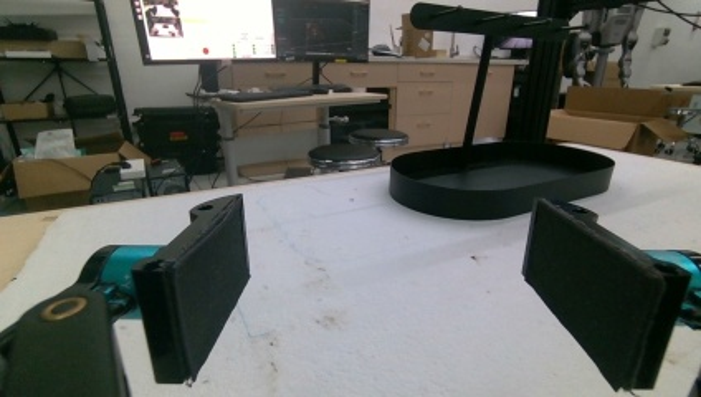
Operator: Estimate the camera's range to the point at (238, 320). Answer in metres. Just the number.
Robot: 0.209
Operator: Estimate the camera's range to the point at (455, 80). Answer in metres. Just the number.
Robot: 2.778
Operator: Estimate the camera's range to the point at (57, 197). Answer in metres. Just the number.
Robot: 2.005
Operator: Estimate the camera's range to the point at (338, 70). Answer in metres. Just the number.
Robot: 2.313
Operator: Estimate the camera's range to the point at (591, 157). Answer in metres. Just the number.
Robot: 0.494
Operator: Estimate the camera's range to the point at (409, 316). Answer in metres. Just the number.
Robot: 0.215
